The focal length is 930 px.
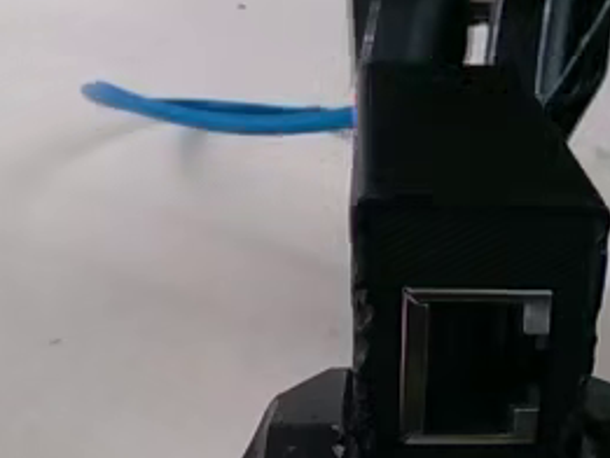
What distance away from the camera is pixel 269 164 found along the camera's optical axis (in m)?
0.377

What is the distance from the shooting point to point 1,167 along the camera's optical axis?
1.091 feet

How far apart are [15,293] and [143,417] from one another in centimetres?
6.0

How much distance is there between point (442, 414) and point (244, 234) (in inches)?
10.29

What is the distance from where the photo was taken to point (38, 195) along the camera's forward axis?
1.067 feet

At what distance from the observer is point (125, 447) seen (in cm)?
24.4

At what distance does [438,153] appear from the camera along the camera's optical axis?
0.275 ft

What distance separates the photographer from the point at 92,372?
0.262 m

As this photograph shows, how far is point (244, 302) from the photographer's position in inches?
11.98

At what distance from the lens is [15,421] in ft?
0.792

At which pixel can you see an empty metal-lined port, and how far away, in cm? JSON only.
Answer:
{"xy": [477, 365], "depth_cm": 7.6}

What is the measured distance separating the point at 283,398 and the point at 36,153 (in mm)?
279

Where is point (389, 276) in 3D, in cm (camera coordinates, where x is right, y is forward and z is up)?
(0.7, 7.5, -0.4)

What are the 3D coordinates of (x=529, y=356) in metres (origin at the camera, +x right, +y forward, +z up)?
(0.019, 0.075, -0.011)
